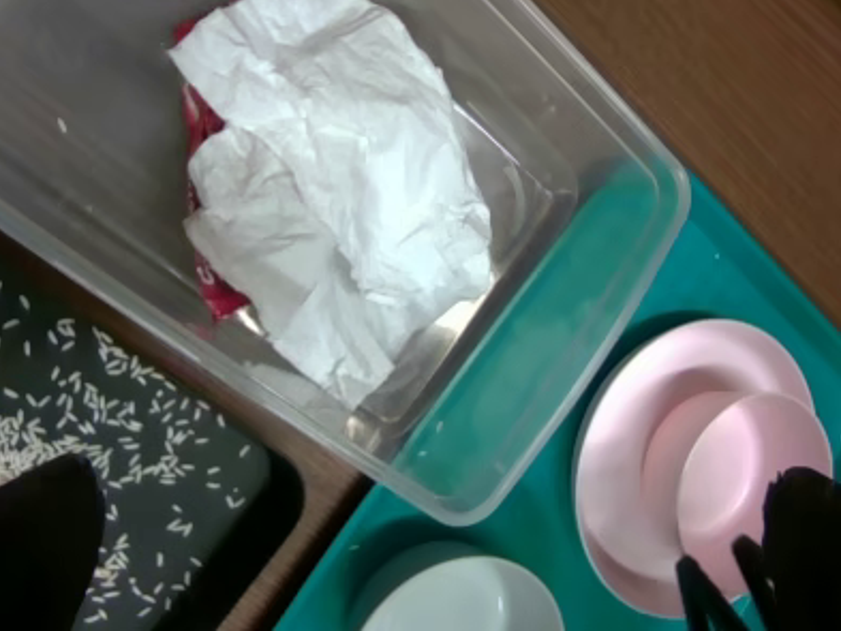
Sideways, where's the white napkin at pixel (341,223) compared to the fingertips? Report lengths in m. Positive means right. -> -0.042
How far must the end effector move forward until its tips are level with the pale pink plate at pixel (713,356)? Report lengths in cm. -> 29.2
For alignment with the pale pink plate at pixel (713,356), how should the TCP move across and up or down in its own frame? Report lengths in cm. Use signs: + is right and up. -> (17.4, -18.1)
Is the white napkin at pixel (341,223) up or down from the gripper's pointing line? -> down
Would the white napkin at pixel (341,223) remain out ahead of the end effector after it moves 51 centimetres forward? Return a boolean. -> false
